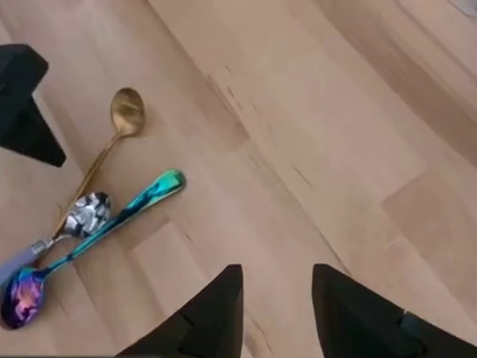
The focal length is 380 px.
Input: My fingers need to get to the gold spoon at pixel column 116, row 122. Left or right, up or down, forward or back, by how much each? Roughly is fine.
Output: left 13 centimetres, up 1 centimetre, forward 24 centimetres
Input: Side of the pale handle at pixel column 0, row 276 with respect to the end effector: left or right?
Output: left
Input: Tell me whether the jaws would still fall short of the pale handle at pixel column 0, row 276 once pushed 40 centimetres along their axis.
Output: no
